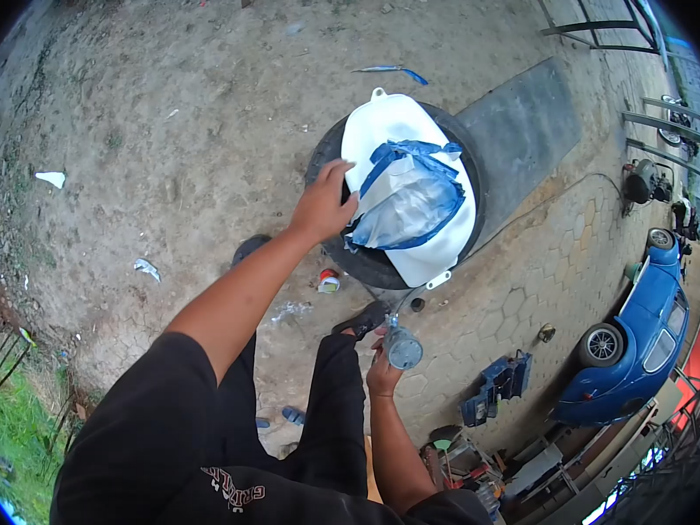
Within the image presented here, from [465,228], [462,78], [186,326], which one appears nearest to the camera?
[186,326]

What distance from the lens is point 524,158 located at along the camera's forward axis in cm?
109.6

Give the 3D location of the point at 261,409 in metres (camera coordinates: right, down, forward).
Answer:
(-0.494, 0.817, 1.279)

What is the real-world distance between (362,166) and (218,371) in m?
0.52

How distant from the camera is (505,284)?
1.35 metres

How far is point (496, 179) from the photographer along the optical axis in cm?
111.1

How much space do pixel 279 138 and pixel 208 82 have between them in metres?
0.35

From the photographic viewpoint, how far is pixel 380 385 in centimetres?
51.0

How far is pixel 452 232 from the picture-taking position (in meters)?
0.63

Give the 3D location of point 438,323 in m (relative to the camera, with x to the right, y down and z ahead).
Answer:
(0.470, 0.320, 1.344)

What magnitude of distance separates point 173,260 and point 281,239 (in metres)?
0.80

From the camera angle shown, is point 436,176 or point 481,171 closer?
point 436,176

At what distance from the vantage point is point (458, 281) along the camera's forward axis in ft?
4.28

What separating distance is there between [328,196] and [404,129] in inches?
11.00

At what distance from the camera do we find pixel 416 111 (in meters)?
0.58

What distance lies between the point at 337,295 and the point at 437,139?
0.78m

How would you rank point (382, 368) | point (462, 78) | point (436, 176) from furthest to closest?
point (462, 78) > point (436, 176) > point (382, 368)

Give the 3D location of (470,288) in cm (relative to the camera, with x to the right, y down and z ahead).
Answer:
(64.0, 13.5, 132.2)

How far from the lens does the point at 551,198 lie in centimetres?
124.1

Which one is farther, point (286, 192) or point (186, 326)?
point (286, 192)

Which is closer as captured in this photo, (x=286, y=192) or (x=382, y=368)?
(x=382, y=368)

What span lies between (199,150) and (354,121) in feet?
1.86

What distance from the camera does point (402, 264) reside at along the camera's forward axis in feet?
2.61
